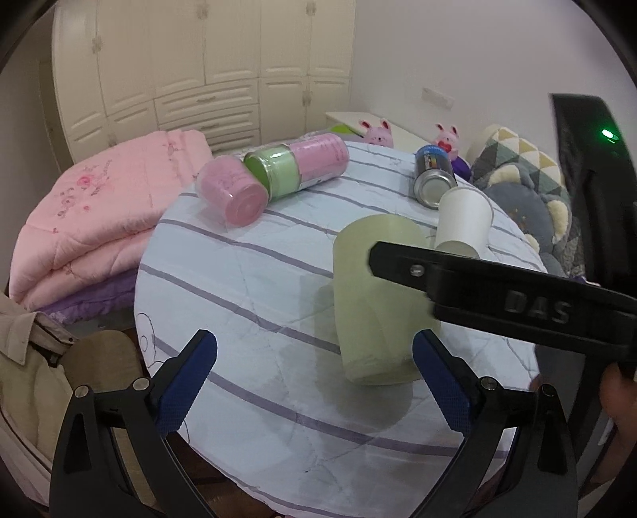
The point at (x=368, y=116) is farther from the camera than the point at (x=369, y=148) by 1122 mm.
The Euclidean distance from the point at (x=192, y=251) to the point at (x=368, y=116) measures 1793 mm.
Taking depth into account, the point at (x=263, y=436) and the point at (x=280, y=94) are 2052 mm apart.
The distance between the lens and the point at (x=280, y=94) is 1584 mm.
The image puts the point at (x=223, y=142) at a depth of 1674 mm.
